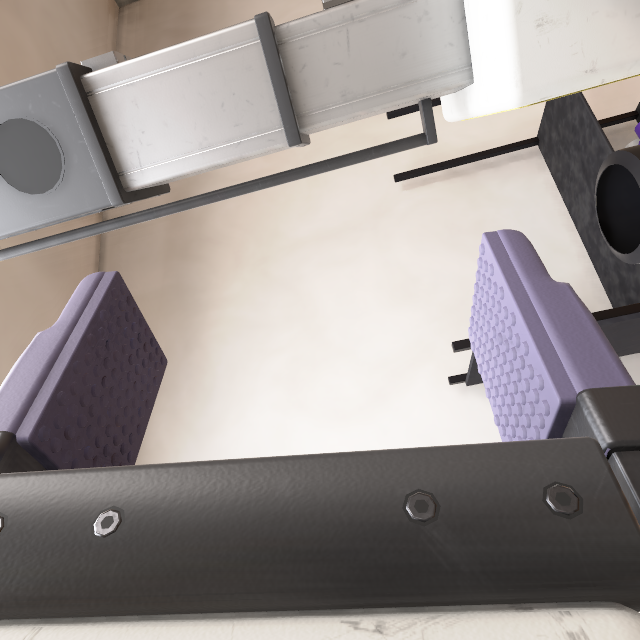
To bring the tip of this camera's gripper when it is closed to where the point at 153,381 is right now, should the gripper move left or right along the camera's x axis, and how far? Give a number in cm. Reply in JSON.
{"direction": "left", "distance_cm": 4.5}

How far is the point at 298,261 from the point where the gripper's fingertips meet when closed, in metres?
1.711

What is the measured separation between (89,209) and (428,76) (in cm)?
41.2

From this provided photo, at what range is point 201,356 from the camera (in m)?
1.754

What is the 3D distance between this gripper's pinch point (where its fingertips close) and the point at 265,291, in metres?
1.690

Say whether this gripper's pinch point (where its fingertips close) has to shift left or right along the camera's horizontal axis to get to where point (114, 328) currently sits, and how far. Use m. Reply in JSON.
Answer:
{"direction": "left", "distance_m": 0.048}

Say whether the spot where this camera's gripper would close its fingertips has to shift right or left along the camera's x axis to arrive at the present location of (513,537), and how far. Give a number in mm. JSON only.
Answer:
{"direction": "right", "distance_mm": 28}

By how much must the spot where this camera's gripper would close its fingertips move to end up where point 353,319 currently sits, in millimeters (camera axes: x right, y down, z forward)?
(127, 3, 1541)

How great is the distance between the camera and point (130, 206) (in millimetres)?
2156

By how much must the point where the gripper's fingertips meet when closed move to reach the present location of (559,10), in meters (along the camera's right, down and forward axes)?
(0.203, -0.252, 0.247)

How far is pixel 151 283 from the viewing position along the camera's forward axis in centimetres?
194.8

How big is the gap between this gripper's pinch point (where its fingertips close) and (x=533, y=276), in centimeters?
6.0

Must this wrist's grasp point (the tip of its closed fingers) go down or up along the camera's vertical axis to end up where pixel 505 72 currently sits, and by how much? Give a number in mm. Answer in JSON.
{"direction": "up", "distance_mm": 213}

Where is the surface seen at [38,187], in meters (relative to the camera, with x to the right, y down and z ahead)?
(-0.328, -0.154, 0.532)

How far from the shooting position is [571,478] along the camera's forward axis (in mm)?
60

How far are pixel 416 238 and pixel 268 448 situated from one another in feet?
3.105

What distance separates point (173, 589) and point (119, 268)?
2.164 metres

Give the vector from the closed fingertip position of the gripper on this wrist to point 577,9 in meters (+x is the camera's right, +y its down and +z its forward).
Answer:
(0.217, -0.252, 0.246)

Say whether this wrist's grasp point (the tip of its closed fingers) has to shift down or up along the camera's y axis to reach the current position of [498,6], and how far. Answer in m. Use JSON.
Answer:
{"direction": "up", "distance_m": 0.259}

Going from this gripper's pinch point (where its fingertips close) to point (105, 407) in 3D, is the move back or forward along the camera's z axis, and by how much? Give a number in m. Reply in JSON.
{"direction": "back", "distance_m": 0.020}
